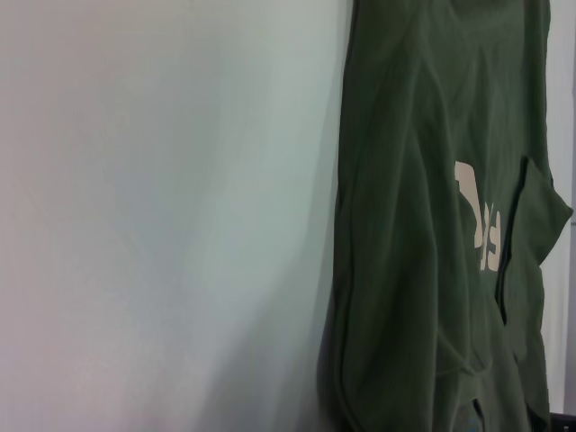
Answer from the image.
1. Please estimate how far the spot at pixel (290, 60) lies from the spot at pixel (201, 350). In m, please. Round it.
0.09 m
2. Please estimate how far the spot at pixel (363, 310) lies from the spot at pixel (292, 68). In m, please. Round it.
0.09 m
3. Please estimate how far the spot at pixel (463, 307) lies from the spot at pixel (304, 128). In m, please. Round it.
0.13 m
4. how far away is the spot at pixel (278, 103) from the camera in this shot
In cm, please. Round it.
17 cm
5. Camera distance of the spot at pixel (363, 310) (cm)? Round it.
20 cm
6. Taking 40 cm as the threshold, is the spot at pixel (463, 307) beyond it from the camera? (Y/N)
N
